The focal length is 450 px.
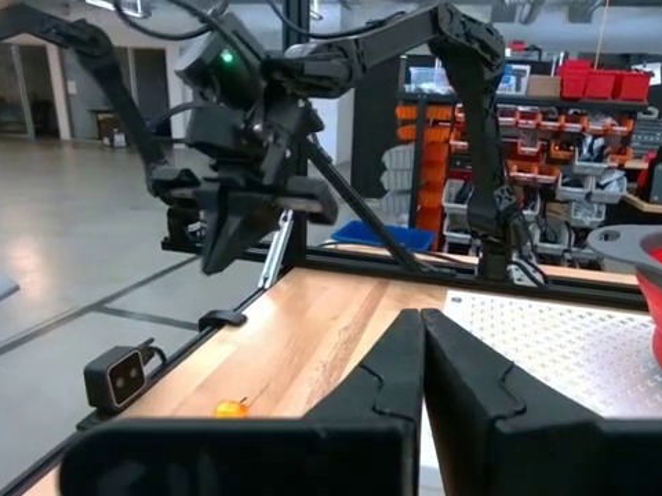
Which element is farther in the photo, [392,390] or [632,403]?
[632,403]

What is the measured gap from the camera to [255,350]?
55.8cm

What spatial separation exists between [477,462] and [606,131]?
2413mm

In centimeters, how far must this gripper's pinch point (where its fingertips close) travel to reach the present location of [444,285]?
67.8

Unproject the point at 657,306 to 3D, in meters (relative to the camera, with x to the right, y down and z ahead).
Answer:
(0.190, 0.034, 0.241)

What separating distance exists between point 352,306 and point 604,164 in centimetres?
192.3

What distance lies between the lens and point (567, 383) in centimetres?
25.8

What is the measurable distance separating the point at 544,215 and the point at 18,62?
6234 millimetres

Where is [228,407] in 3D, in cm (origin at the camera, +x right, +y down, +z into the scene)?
(-9.4, 14.8, 42.3)

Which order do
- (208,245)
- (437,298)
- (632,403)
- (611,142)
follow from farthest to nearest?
(611,142) > (437,298) > (208,245) > (632,403)

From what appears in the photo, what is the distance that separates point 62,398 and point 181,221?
1.29 m

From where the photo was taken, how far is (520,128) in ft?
7.18

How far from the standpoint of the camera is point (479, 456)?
6.0 centimetres

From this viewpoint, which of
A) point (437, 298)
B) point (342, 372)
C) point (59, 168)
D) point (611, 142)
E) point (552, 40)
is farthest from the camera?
point (59, 168)

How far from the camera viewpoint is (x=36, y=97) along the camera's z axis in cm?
578.4

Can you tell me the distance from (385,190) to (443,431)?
2.99 m

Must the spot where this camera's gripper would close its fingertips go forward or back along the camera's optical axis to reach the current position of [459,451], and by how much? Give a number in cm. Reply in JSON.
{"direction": "back", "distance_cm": 3.8}

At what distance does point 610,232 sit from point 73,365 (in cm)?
219.2

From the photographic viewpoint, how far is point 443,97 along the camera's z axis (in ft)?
8.33

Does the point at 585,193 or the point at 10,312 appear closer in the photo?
the point at 585,193

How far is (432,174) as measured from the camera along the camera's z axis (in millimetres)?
2702

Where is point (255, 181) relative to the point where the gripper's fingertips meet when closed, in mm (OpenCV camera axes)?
(-88, -79, 302)

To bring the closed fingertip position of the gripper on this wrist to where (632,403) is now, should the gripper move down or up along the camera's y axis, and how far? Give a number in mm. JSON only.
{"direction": "down", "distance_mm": 71}

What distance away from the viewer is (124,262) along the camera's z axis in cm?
319.4

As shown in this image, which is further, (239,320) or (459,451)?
(239,320)

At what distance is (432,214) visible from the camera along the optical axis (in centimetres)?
275.0

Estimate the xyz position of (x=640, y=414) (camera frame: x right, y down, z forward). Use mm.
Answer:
(171, 92, 228)
